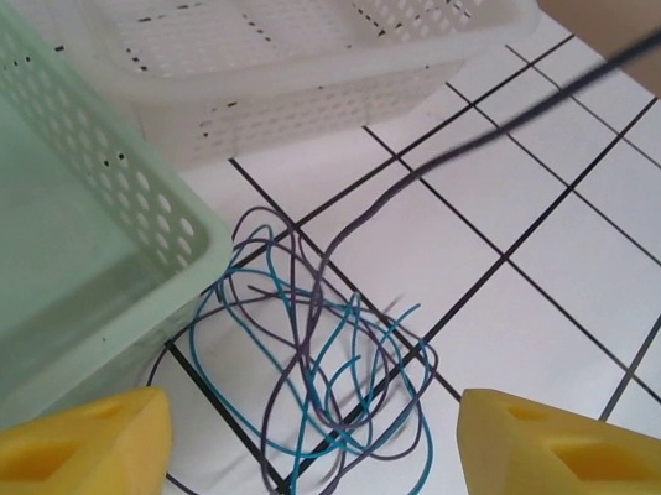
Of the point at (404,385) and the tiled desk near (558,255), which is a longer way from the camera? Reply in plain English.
Measured from the camera, the farther of the point at (404,385) and the tiled desk near (558,255) is the tiled desk near (558,255).
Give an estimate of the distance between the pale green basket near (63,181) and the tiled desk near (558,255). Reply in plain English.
The distance of the pale green basket near (63,181) from the tiled desk near (558,255) is about 12.5 inches.
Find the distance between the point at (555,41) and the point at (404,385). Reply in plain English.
A string stretched from the point at (555,41) to the point at (404,385) would measure 15.6 inches.
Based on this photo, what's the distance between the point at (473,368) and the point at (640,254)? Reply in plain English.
The direct distance between the point at (473,368) and the point at (640,254) works out to 7.0 inches.
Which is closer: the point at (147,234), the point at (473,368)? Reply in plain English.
Between the point at (147,234) and the point at (473,368), the one more in the foreground is the point at (147,234).
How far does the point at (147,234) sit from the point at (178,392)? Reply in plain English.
A straight line from the point at (178,392) to the point at (147,234) would be 3.1 inches long.
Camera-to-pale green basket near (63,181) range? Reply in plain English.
In camera coordinates, the pale green basket near (63,181) has a depth of 10.5 inches.
